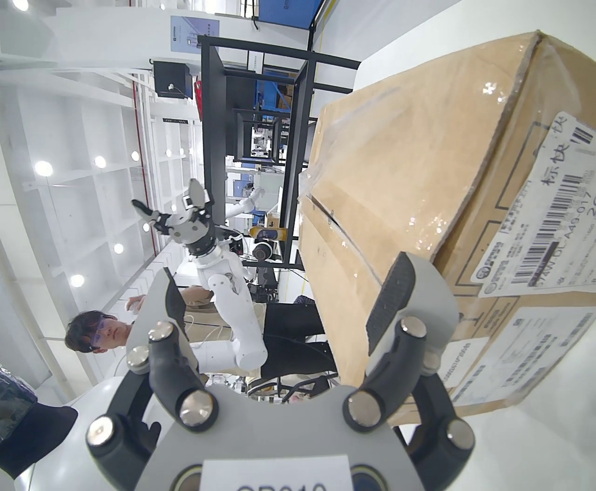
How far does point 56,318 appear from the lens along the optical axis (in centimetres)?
286.2

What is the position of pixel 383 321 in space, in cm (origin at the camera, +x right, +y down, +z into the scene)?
(3.4, 2.7, 8.4)

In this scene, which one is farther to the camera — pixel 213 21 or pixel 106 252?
pixel 106 252

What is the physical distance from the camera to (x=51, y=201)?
3030mm

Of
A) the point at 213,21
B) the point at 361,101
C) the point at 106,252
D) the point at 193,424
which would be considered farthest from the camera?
the point at 106,252

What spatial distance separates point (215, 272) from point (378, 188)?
0.450 metres

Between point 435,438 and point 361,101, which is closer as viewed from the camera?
point 435,438

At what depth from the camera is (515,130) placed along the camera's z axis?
0.075 meters

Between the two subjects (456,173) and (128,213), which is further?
(128,213)

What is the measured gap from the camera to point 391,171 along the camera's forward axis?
138mm

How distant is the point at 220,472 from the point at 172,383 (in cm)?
2.7

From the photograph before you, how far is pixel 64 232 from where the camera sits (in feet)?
10.720

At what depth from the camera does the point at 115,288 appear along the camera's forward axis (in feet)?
14.221

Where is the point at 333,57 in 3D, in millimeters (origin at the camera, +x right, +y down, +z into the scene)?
(127, -611, 671)

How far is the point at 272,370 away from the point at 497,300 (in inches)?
36.81

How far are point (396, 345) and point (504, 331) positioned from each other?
0.118 metres

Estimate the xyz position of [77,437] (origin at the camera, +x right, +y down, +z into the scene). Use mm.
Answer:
(-369, 320, 347)

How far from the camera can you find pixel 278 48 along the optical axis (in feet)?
2.095

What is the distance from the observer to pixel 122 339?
933 millimetres

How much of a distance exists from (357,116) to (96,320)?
1.208 metres

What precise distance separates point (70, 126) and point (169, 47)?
1995mm

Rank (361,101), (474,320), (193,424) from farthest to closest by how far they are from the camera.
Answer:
1. (361,101)
2. (474,320)
3. (193,424)

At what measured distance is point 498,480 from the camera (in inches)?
7.49
